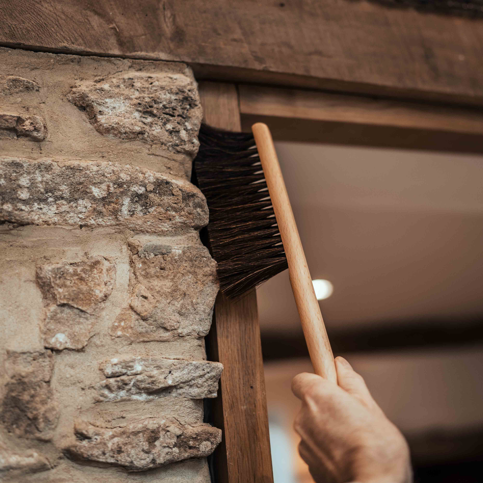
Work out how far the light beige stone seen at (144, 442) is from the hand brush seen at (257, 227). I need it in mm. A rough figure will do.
About 244 mm, straight-line.

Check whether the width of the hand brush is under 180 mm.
Yes.

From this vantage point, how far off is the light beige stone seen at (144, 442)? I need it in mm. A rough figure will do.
Around 500 mm.

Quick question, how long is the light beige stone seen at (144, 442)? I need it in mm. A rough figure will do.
Best guess, 139 mm.

